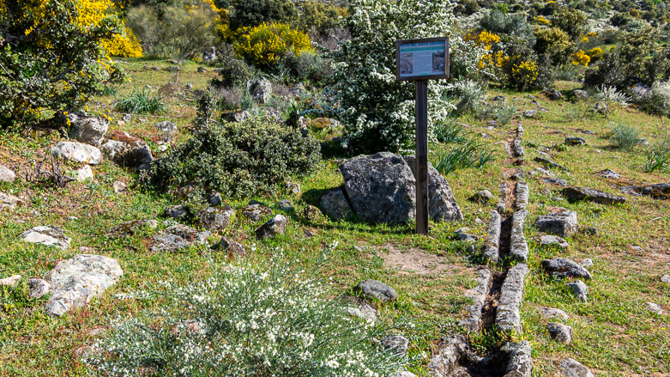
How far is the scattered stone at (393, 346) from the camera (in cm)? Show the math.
Opposite edges: (381, 341), (409, 341)
Real span ≈ 28.0 cm
Apparent span = 409 − 381 = 28 px
Focal length ≈ 420 px
Depth = focal length × real span ÷ apparent span = 420 × 28.0 ÷ 28 = 420.0 cm
